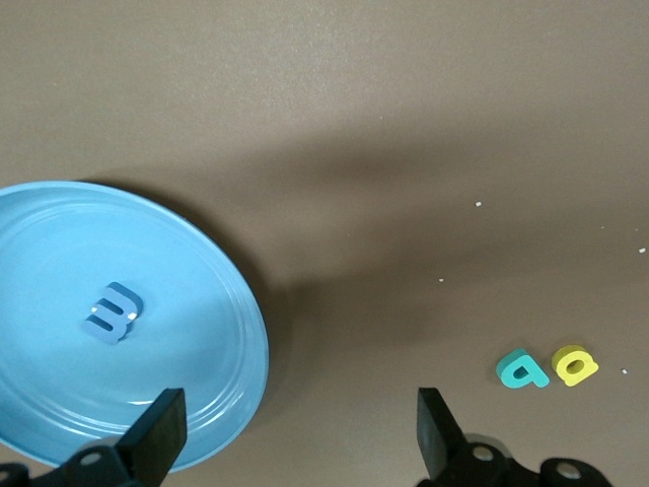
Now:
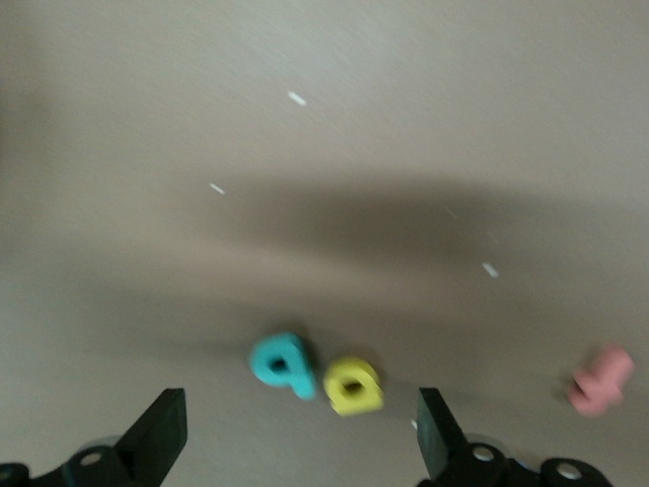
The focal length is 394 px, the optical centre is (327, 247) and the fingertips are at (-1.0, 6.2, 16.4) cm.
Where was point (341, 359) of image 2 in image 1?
[558, 349]
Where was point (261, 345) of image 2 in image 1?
[505, 365]
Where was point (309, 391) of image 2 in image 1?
[546, 379]
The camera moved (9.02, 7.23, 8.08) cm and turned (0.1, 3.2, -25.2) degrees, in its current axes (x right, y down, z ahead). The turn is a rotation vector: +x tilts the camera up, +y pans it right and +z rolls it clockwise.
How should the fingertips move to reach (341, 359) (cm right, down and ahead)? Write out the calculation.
Same point in image 1: (558, 349)
Lens distortion: small
With the camera's turn undone = (558, 349) rotated by (-0.1, -3.2, 25.2) degrees = (467, 429)
Shift in x = 467 - 341 = 126 px
Pixels from centre = 467 - 327 = 140 px
Depth = (focal length * move right - pixels from centre * move ahead) / shift = (394 * 9.02 - 140 * 8.08) / 126 = (3553.88 - 1131.2) / 126 = 2422.68 / 126 = 19.2 cm
Right of the camera = (x - centre x) * depth / focal length = (341 - 327) * 19.2 / 394 = 0.7 cm
Down from the camera = (y - centre y) * depth / focal length = (359 - 247) * 19.2 / 394 = 5.5 cm
Offset = (right, down, depth) - fingertips = (0.7, 5.5, 19.2) - (-1.0, 6.2, 16.4) = (1.7, -0.7, 2.8) cm
Between the fingers? no
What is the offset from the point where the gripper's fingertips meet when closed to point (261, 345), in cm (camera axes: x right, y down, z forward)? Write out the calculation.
Same point in image 1: (505, 365)
Lens distortion: small
With the camera's turn undone = (505, 365) rotated by (-0.1, -3.2, 25.2) degrees = (415, 422)
Shift in x = 415 - 261 = 154 px
Pixels from centre = 415 - 327 = 88 px
Depth = (focal length * move right - pixels from centre * move ahead) / shift = (394 * 9.02 - 88 * 8.08) / 154 = (3553.88 - 711.04) / 154 = 2842.84 / 154 = 18.5 cm
Right of the camera = (x - centre x) * depth / focal length = (261 - 327) * 18.5 / 394 = -3.1 cm
Down from the camera = (y - centre y) * depth / focal length = (345 - 247) * 18.5 / 394 = 4.6 cm
Offset = (right, down, depth) - fingertips = (-3.1, 4.6, 18.5) - (-1.0, 6.2, 16.4) = (-2.1, -1.6, 2.1) cm
Between the fingers? no
